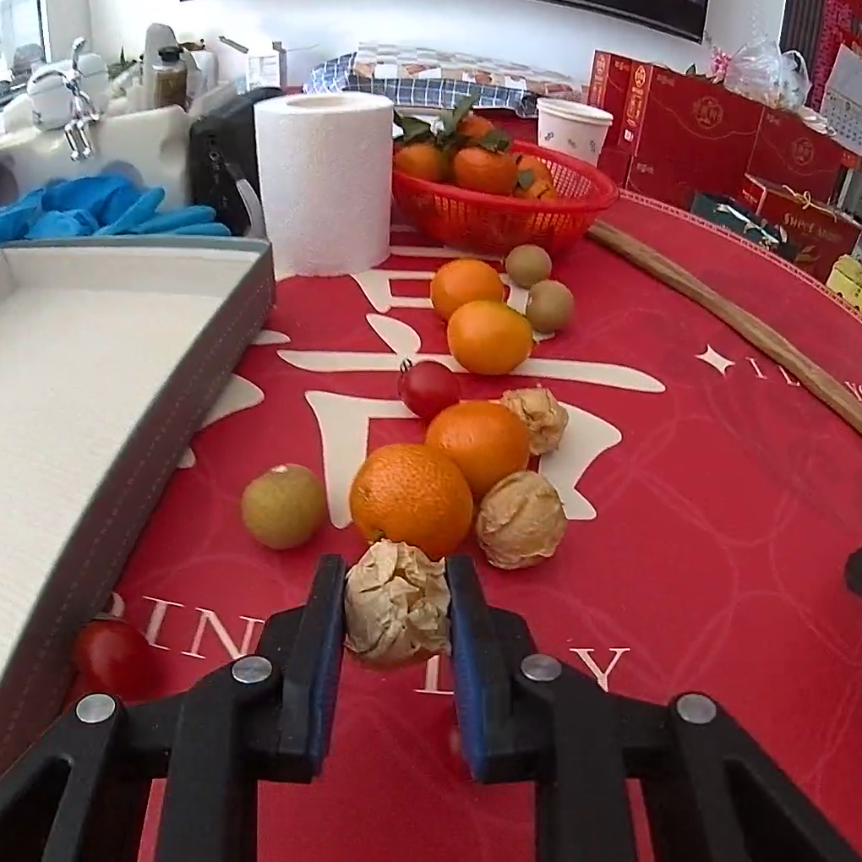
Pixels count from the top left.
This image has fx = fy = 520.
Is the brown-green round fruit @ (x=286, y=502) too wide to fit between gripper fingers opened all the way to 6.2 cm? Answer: No.
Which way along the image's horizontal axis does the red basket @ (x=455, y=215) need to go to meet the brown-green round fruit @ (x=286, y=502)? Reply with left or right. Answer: Left.
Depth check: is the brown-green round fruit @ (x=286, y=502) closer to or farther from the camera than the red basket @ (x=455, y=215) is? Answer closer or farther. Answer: Closer.
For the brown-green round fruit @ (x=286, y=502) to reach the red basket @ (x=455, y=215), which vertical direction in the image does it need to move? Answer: Up.
